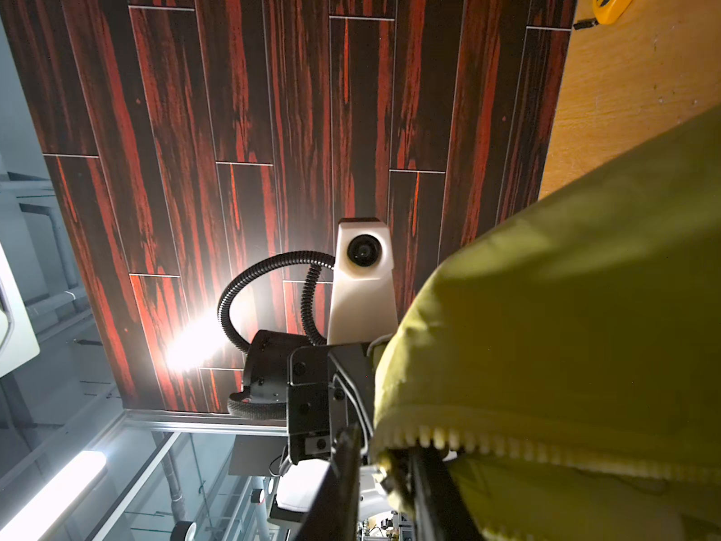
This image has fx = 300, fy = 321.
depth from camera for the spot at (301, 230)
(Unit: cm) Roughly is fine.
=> 64 centimetres
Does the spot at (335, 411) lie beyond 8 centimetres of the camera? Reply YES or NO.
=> YES
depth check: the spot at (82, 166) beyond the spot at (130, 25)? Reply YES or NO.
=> YES
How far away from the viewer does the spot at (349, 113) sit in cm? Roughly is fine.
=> 56 centimetres
